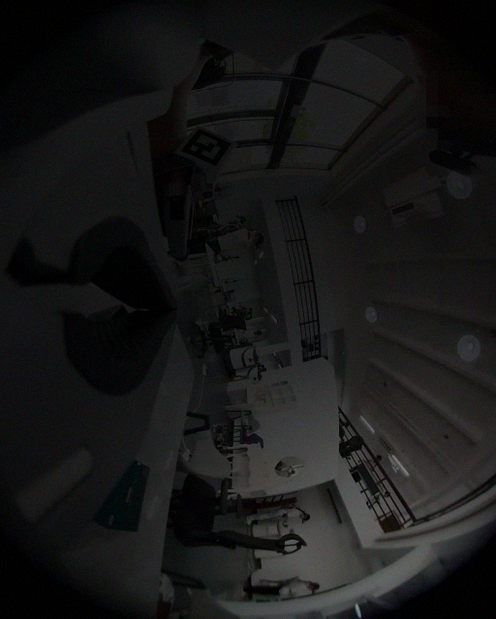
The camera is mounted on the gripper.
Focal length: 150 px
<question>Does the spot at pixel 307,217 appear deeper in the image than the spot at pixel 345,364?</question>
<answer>no</answer>
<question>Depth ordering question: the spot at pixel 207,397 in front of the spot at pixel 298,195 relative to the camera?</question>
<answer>yes</answer>
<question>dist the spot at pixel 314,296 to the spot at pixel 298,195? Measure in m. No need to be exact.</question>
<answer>roughly 3.8 m</answer>
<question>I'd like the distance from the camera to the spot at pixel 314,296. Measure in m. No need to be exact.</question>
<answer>The spot at pixel 314,296 sits about 5.2 m away.</answer>
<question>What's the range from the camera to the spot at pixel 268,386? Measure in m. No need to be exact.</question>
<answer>Around 4.4 m.</answer>
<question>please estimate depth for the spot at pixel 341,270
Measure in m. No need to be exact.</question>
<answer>Around 5.0 m.</answer>
